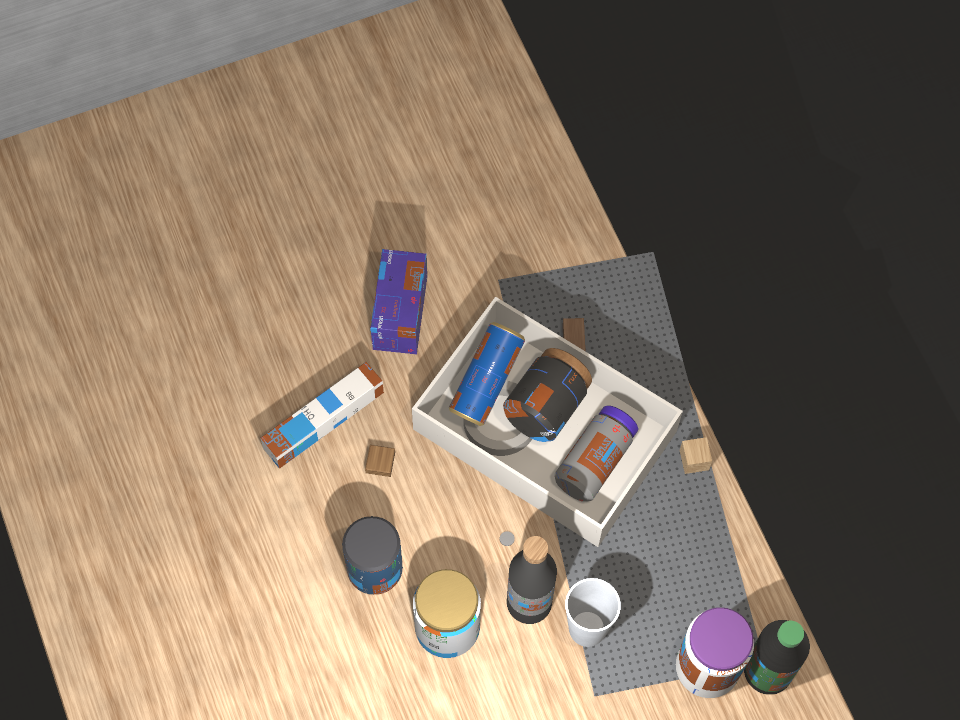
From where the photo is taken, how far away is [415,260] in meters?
2.55

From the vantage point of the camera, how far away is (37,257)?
262.7 centimetres

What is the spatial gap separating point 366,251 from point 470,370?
0.925 ft

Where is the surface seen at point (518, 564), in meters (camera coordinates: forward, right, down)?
(2.275, 0.047, 0.252)

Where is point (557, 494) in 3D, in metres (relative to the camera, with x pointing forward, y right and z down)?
(2.487, 0.104, 0.181)

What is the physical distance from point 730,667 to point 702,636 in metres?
0.05

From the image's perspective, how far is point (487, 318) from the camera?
99.68 inches

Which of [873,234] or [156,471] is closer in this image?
[156,471]

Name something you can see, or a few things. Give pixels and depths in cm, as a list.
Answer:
- can [487, 373]: 245.4 cm
- jar [447, 613]: 228.9 cm

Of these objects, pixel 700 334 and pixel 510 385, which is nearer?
pixel 510 385

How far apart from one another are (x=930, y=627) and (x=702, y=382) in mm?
564

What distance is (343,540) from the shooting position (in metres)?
2.35

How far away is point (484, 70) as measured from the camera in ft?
9.05

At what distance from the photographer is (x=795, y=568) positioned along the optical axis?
3087 millimetres

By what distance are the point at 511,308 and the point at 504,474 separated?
233 millimetres

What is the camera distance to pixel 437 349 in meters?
2.58

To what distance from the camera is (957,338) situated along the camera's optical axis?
3.26m

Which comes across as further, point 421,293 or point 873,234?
point 873,234
